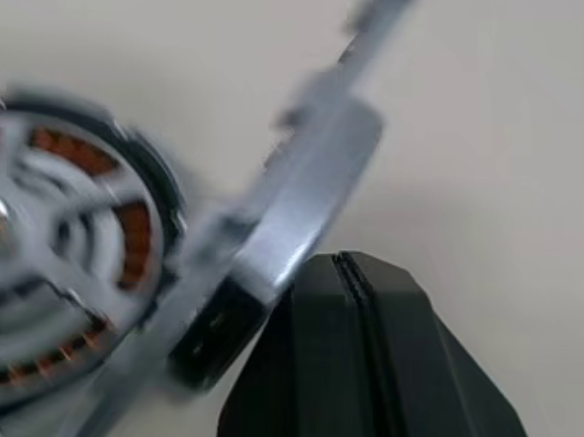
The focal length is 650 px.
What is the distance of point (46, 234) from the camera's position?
5.97 inches

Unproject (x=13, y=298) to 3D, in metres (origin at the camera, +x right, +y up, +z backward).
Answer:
(-0.064, -0.019, -0.145)

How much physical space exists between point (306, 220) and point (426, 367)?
0.083 feet

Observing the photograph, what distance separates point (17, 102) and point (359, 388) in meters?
0.137

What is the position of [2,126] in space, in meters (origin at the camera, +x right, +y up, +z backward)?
(-0.074, 0.024, -0.161)

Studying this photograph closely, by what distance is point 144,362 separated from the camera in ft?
0.267

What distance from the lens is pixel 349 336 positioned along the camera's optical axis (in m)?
0.070

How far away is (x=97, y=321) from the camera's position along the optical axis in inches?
5.67

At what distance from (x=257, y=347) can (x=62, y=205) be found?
100mm

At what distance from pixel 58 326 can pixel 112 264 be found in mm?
19

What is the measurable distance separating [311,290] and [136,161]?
0.101 m

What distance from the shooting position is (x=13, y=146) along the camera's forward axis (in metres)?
0.160

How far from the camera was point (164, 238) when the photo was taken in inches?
6.13

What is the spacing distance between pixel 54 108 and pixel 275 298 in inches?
4.50

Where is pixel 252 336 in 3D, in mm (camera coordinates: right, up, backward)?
(-5, -14, -79)

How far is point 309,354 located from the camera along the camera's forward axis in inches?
2.63

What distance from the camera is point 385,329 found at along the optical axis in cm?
7.0

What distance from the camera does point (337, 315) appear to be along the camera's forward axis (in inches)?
2.82
